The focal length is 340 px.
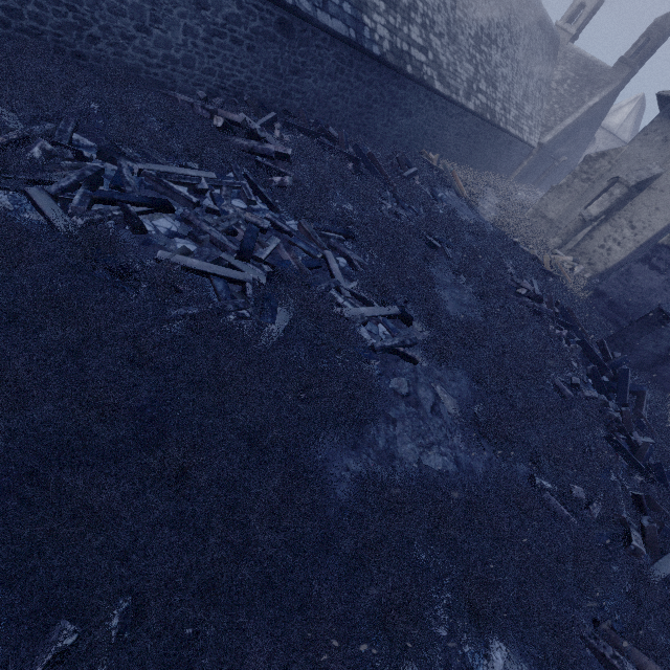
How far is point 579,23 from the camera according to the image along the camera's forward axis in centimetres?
2612

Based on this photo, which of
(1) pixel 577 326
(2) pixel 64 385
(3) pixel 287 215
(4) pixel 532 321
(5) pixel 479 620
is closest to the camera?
(2) pixel 64 385

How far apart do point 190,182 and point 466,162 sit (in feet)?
62.9

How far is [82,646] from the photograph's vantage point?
2275 millimetres

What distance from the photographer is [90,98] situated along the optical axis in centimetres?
621

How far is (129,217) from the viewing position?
4.96 metres

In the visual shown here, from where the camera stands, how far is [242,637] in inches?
102

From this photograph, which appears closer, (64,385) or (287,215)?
(64,385)

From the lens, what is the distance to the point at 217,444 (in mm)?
3307

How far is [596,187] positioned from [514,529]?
775 inches

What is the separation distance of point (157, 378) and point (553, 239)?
18947mm

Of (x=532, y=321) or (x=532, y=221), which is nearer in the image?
(x=532, y=321)

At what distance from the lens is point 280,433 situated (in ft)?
12.4

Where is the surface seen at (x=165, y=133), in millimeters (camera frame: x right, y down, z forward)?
(-3428, -4086, 6793)

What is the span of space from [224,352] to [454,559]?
3650 millimetres

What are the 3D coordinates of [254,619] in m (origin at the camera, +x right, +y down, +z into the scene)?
(-0.62, 2.20, 2.59)

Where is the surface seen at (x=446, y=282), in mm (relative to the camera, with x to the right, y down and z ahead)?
(3053, -1447, 9172)

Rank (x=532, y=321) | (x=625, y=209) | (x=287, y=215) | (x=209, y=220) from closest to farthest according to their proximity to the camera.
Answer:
(x=209, y=220)
(x=287, y=215)
(x=532, y=321)
(x=625, y=209)

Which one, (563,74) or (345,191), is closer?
(345,191)

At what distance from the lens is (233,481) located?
3.26 metres

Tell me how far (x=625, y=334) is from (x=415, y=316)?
808cm

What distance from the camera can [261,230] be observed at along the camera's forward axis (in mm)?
6555

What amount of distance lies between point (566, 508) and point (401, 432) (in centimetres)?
312
